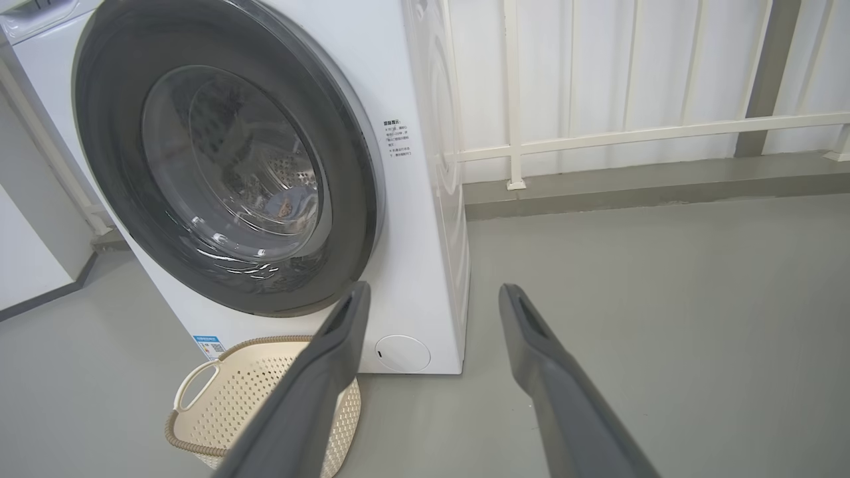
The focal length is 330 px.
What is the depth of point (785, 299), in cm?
63.5
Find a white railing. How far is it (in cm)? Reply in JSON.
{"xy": [739, 125], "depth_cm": 102.3}
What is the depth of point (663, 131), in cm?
106.2
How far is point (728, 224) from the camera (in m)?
0.929
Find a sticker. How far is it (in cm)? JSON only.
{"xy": [396, 131], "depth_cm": 40.9}
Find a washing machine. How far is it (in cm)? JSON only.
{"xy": [231, 213], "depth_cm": 58.5}
